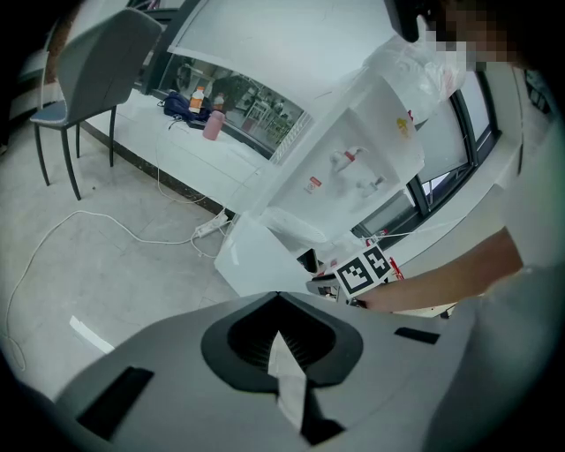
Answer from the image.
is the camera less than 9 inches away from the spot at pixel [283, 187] No.
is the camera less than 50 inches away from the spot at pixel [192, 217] Yes.
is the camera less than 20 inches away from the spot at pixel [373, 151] Yes.
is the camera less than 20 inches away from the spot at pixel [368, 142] Yes.
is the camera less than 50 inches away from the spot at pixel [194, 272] Yes.
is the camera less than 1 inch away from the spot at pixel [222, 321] No.
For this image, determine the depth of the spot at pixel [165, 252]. 19.3 inches.
